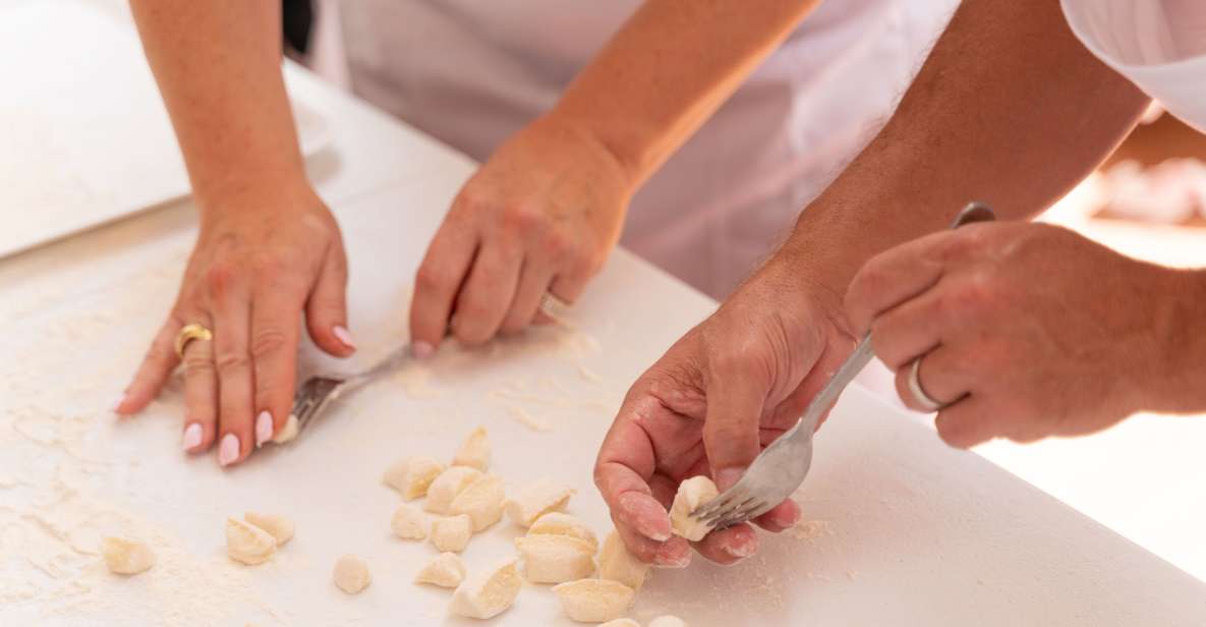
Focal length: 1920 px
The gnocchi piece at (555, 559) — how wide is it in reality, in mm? Roughly 21mm.
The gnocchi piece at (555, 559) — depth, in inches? Roughly 33.7in.
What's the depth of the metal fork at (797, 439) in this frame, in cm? Roughly 82.9cm.
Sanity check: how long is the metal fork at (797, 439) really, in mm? Roughly 182mm.
